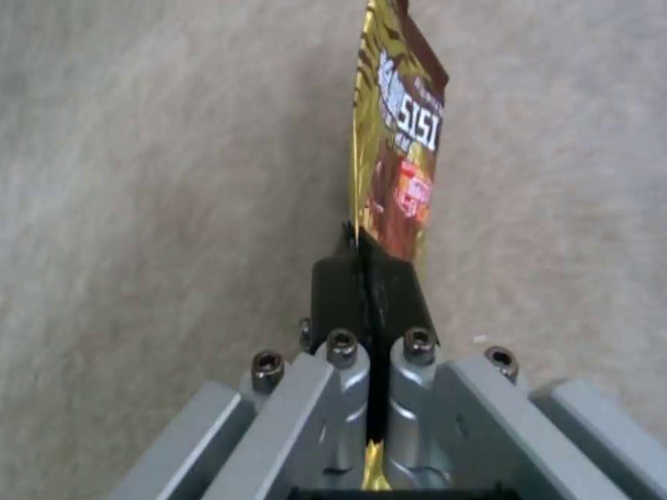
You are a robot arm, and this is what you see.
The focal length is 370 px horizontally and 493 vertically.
Input: Estimate how far from the lens the yellow-brown snack wrapper located at x=397, y=160 is.
(A) 79 millimetres
(B) 163 millimetres
Output: (B) 163 millimetres
Input: How big is the depth gap between the spot at x=444, y=236 and the beige carpet located at x=111, y=167?
(A) 42 millimetres
(B) 20 millimetres
(C) 9 millimetres
(D) 88 millimetres
Output: (A) 42 millimetres
Input: What's the depth to the spot at x=148, y=323?
(A) 169 millimetres
(B) 105 millimetres
Output: (A) 169 millimetres
Input: Is the spot at x=512, y=413 further back in the scene than the spot at x=459, y=100?
(A) Yes
(B) No
Output: (B) No
Input: Taking 470 millimetres as the threshold, is the spot at x=316, y=120 beyond it from the camera?
(A) No
(B) Yes
Output: (A) No
Input: How far from the camera would you say the spot at x=12, y=153 is?
(A) 88 millimetres
(B) 175 millimetres
Output: (B) 175 millimetres
Input: please estimate depth for the spot at x=558, y=43
(A) 166 millimetres
(B) 611 millimetres
(C) 318 millimetres
(D) 87 millimetres
Output: (C) 318 millimetres
